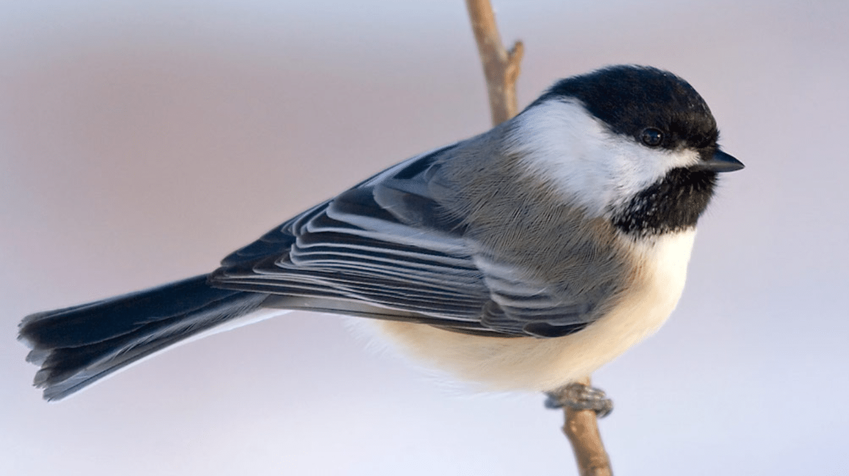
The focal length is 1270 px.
The real-world length of the black-capped chickadee comes to approximately 12.5 centimetres.
